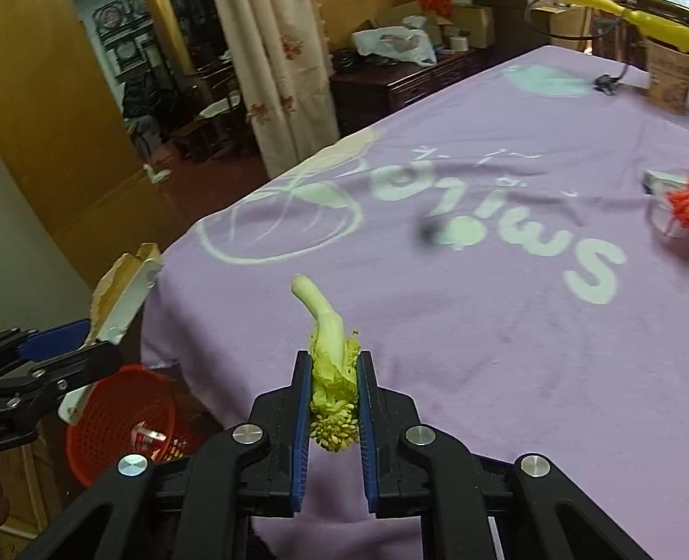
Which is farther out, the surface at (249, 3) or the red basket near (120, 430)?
the surface at (249, 3)
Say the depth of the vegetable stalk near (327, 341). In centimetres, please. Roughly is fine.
around 12 cm
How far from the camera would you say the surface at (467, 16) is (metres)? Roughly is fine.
around 1.77 m
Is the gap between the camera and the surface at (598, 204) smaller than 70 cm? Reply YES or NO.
YES
